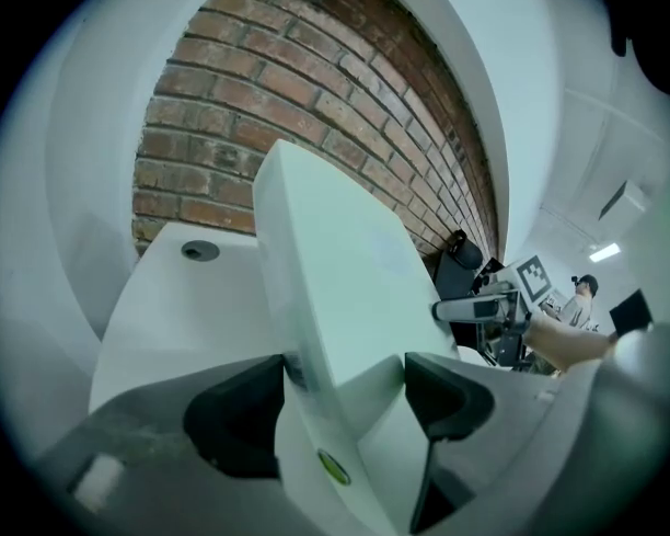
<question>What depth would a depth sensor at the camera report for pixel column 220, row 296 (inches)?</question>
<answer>Maybe 7.8 inches.</answer>
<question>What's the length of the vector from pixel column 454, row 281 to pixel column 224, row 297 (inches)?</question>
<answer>~40.5 inches</answer>
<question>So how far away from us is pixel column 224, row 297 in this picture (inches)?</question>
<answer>Estimated at 7.9 inches.</answer>
